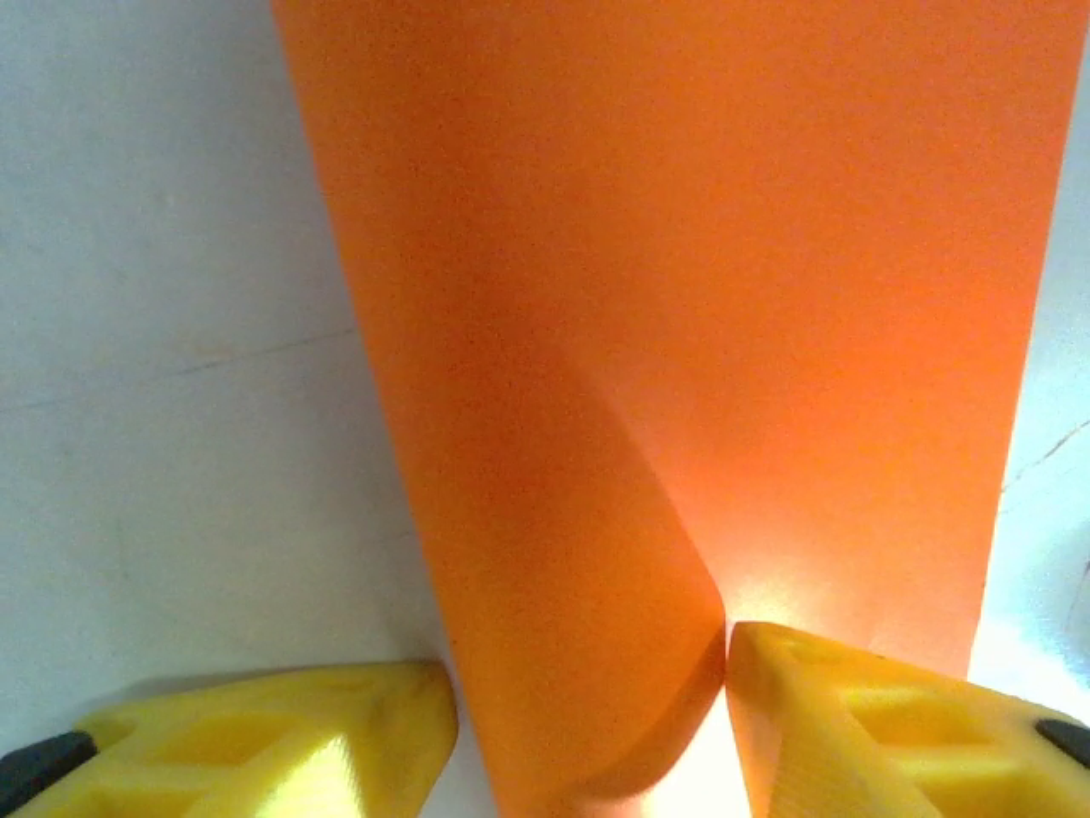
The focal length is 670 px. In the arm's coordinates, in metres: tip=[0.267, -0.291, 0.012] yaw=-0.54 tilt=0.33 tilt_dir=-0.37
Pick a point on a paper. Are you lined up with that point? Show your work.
Paper: pixel (682, 307)
Going straight down, the gripper lands at: (557, 657)
Gap right in the picture ≈ 0.013 m
Gap up in the picture ≈ 0.050 m
Picture right, in the arm's axes = (cos(yaw), sin(yaw)) = (cos(-0.54), sin(-0.54)) = (0.858, -0.514)
Picture up, in the arm's axes = (-sin(yaw), cos(yaw)) = (0.514, 0.858)
Move = gap right × picture right + gap up × picture up = 0.013 × (0.858, -0.514) + 0.050 × (0.514, 0.858) = (0.037, 0.036) m
New position = tip + move = (0.267, -0.291) + (0.037, 0.036) = (0.304, -0.255) m
Length of the move = √(0.037² + 0.036²) = 0.052 m
Lined up (within 0.02 m)? 0.052 ≥ 0.02, so no
